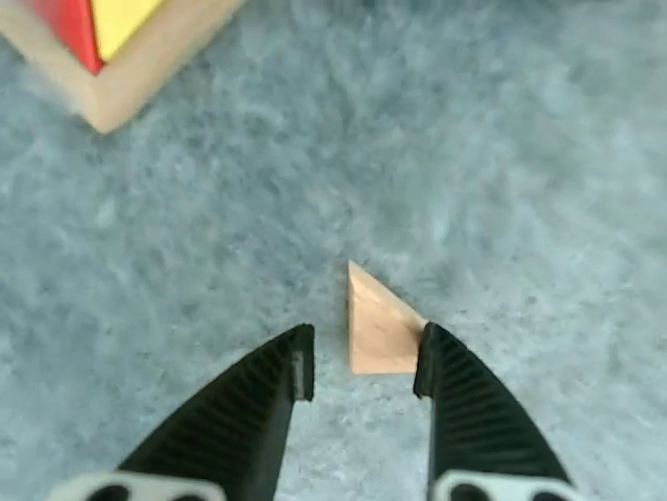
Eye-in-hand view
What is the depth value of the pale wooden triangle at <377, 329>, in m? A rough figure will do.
Approximately 0.14 m
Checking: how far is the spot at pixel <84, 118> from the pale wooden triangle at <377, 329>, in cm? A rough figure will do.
Approximately 10 cm
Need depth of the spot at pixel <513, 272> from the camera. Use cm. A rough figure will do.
Approximately 13 cm
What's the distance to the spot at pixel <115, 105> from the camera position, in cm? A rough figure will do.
Approximately 11 cm
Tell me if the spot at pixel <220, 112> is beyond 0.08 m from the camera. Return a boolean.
True
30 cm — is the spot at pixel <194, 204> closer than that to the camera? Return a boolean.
True
